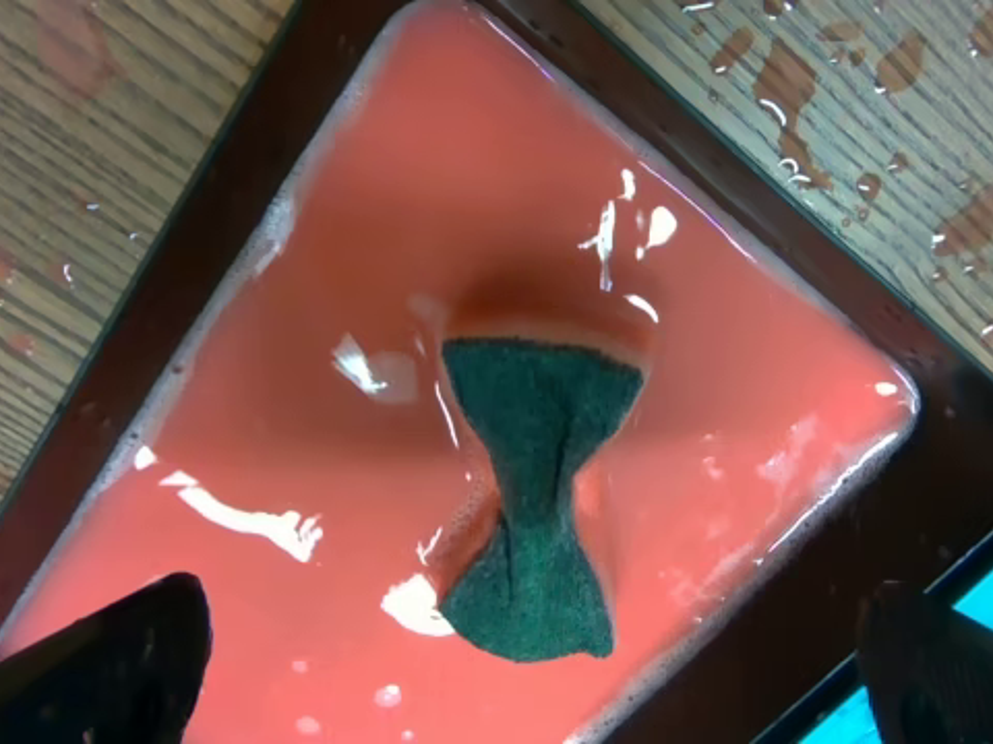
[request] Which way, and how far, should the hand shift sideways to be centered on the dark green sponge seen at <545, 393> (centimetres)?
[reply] It's 0.3 cm right.
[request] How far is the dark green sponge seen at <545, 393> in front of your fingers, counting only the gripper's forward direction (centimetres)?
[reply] Around 6.8 cm to go.
